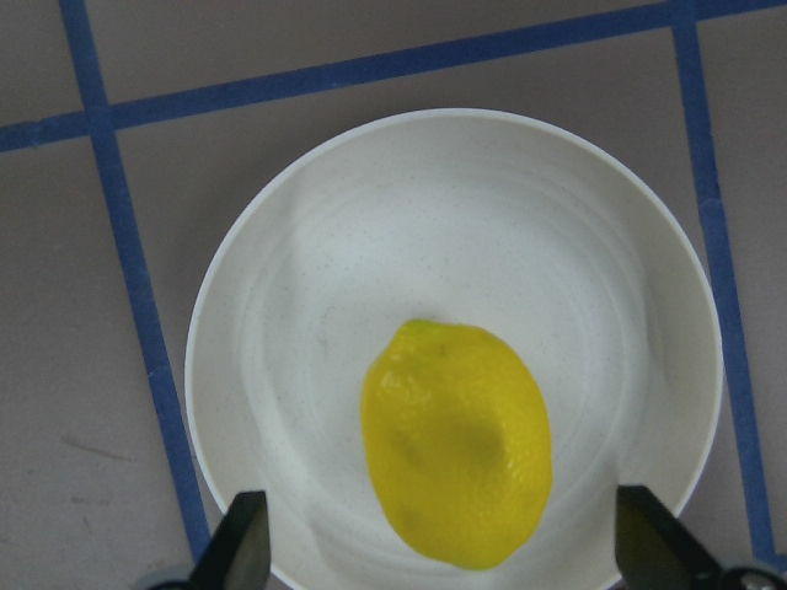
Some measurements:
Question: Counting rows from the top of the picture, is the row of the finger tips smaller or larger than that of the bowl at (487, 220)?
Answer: Larger

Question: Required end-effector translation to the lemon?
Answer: 0.6 cm right, 1.8 cm up, 1.4 cm forward

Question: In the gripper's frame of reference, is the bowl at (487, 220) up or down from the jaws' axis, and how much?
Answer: 8.1 cm up

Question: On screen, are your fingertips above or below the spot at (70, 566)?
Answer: Above

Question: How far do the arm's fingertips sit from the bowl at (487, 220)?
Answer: About 11.1 cm

